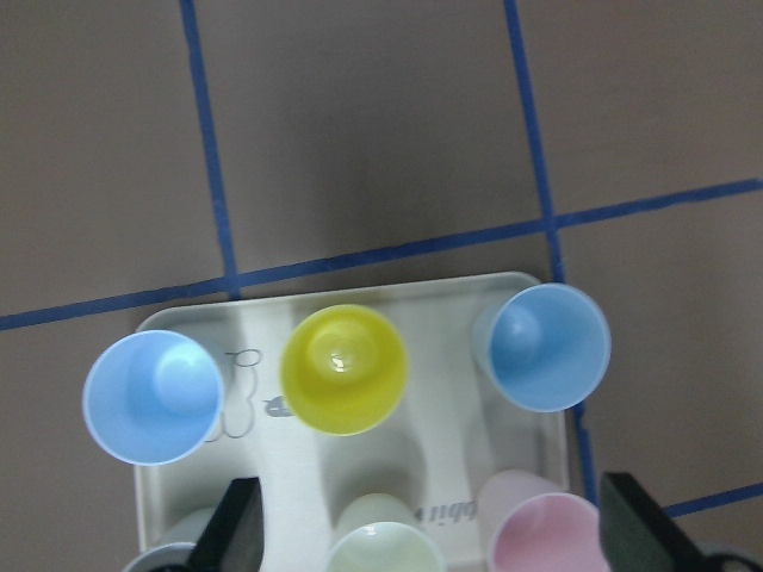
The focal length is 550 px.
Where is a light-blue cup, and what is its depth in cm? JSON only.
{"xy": [152, 396], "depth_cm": 37.9}
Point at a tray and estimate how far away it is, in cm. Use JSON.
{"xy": [451, 434], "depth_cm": 41.3}
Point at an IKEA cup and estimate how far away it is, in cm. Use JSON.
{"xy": [537, 527], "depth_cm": 38.4}
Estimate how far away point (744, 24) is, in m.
0.444
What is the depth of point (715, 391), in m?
0.438
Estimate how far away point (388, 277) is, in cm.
41.3
